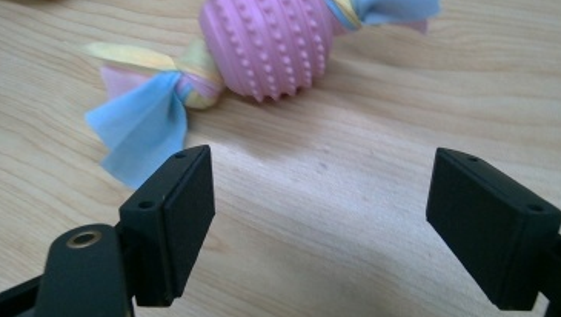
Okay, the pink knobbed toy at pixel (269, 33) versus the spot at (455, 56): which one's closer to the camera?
The pink knobbed toy at pixel (269, 33)
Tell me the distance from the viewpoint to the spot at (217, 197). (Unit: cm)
14.2 centimetres
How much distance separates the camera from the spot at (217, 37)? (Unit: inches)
4.9 inches
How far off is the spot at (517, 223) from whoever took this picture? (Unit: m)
0.065 metres
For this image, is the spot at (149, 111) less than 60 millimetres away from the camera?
No
